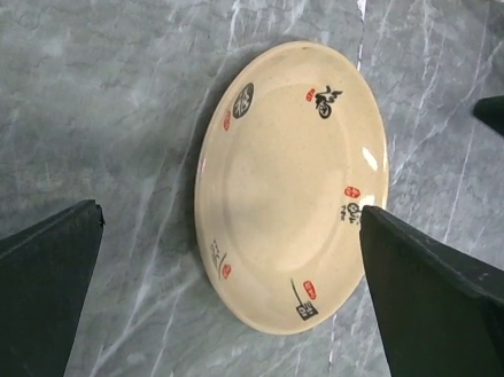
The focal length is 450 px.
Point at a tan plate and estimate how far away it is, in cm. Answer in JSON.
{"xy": [293, 162], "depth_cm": 24.7}
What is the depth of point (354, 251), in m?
0.278
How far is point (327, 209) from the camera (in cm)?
27.2
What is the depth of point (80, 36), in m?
0.167
